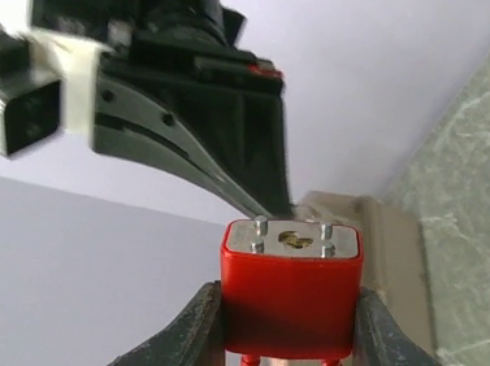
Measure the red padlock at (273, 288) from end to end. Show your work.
True span ≈ 3.2 cm
Opposite edges: (222, 285), (359, 294)
Span in pixels = sqrt((359 - 222)^2 + (294 - 285)^2) = 137 px
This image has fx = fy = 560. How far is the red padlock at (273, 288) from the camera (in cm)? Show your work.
Distance from the camera = focal length * true span / span in pixels = 560 * 3.2 / 137 = 13.1 cm
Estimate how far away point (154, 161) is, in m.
0.312
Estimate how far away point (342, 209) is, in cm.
91.1
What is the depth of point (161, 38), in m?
0.301
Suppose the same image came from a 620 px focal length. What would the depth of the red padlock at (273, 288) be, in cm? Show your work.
Distance from the camera = focal length * true span / span in pixels = 620 * 3.2 / 137 = 14.5 cm
